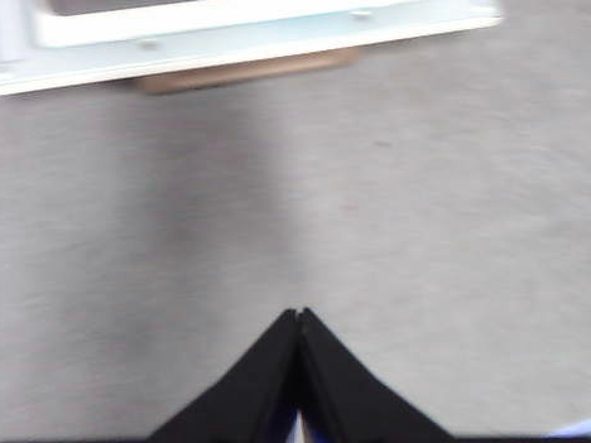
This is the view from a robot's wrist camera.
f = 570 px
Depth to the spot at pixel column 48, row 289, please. ~30.3 cm
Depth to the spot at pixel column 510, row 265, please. ~33.8 cm
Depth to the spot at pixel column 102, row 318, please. ~30.2 cm
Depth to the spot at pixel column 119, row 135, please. ~33.4 cm
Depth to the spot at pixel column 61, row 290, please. ~30.3 cm
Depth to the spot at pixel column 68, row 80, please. ~29.7 cm
